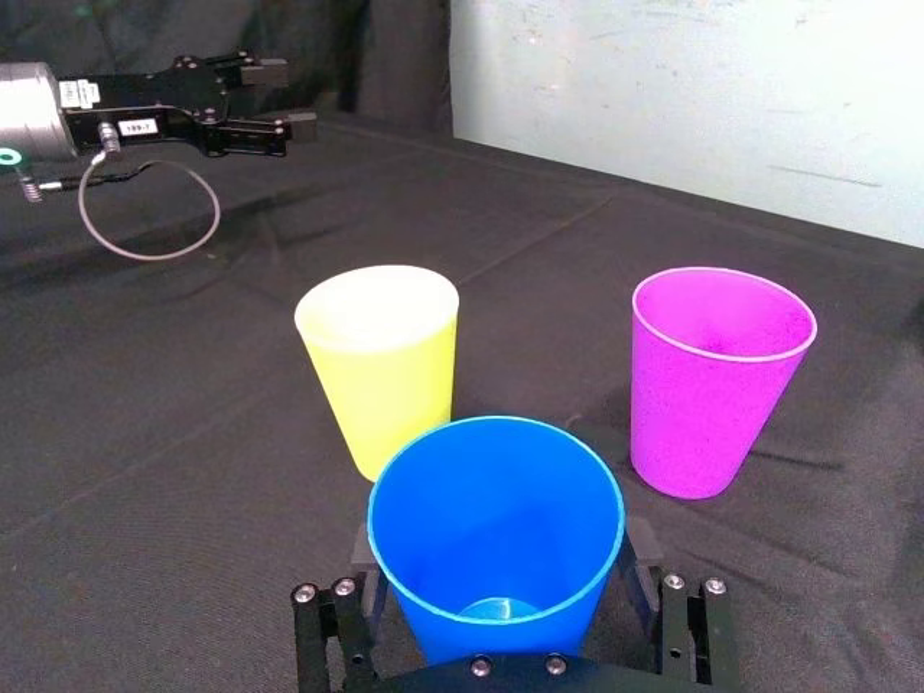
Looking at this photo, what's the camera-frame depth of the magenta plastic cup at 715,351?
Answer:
Around 251 millimetres
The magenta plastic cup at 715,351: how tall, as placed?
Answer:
Around 83 millimetres
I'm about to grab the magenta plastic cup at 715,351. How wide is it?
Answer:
Around 53 millimetres
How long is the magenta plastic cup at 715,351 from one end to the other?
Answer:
Around 92 millimetres
